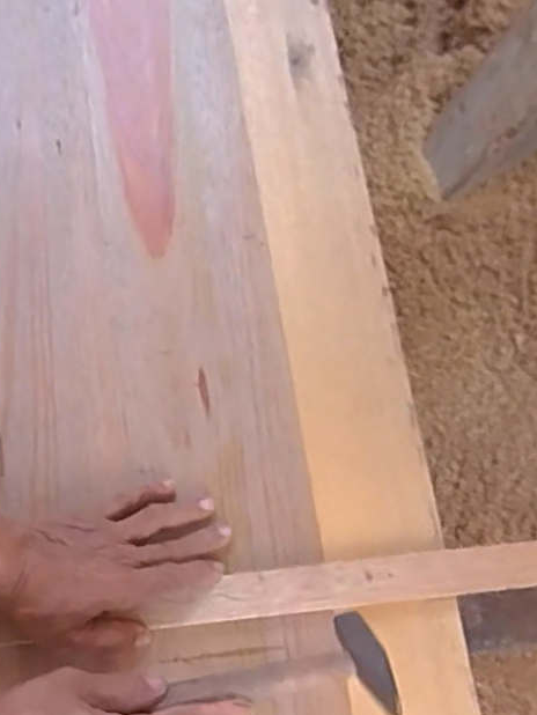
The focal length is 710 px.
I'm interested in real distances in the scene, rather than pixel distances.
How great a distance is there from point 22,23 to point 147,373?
369 millimetres

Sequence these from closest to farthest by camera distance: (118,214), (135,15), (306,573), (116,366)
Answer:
(306,573)
(116,366)
(118,214)
(135,15)

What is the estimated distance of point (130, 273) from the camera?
0.62 m

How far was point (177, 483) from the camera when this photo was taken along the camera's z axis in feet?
1.81

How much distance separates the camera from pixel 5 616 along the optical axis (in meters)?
0.48

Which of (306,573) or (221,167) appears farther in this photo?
(221,167)

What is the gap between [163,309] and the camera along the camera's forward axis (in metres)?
0.61

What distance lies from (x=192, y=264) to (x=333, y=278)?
122mm

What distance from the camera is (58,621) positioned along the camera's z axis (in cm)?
45.2

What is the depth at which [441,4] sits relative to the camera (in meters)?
1.12

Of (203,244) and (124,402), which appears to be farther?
(203,244)

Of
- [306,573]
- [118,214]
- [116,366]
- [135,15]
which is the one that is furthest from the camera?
[135,15]

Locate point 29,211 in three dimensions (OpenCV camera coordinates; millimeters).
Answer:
(-212, -125, 634)

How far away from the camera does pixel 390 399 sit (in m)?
0.61

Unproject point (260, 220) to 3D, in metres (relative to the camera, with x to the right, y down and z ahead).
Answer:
(-0.012, -0.113, 0.666)

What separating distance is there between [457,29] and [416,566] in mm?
763

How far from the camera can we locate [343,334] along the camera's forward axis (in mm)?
630

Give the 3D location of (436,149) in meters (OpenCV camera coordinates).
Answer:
(0.198, -0.244, 1.008)

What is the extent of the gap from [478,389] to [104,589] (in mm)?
635

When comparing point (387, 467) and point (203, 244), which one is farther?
point (203, 244)

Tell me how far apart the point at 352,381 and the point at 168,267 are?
183 millimetres

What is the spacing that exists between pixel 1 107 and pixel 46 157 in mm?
67

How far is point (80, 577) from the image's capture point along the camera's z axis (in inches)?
18.13
